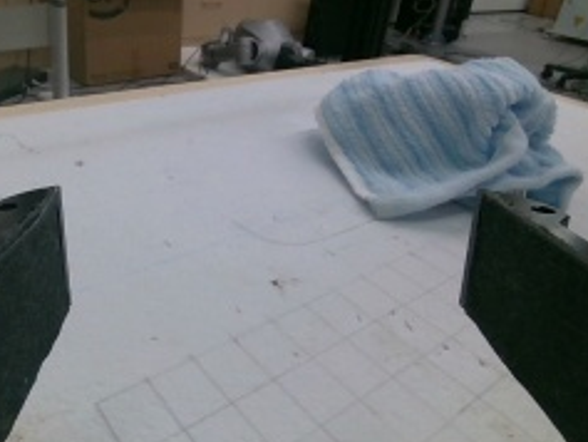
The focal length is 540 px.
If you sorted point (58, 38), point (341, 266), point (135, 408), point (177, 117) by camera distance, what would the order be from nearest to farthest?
point (135, 408), point (341, 266), point (177, 117), point (58, 38)

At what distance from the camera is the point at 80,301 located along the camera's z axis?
0.212m

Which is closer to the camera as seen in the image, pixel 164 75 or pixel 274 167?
pixel 274 167

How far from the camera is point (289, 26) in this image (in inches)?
121.93

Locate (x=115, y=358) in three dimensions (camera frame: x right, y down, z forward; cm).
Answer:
(-6.5, 5.0, 19.0)

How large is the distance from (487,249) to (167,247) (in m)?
0.183

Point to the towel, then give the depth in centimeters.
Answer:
(445, 130), 34.2 centimeters

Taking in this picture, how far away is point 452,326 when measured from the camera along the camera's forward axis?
0.244 metres

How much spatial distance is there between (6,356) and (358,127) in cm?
31.1

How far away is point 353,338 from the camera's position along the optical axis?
226 mm

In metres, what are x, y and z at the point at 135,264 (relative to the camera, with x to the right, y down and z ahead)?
(-0.073, 0.020, 0.240)

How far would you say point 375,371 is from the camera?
0.213m

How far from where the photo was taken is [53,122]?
363 millimetres

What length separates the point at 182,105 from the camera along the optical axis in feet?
1.433

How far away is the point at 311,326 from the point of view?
0.227 meters

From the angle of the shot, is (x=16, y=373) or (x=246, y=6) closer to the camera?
(x=16, y=373)

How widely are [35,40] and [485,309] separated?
6.464 ft

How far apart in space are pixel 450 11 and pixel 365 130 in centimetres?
363.9
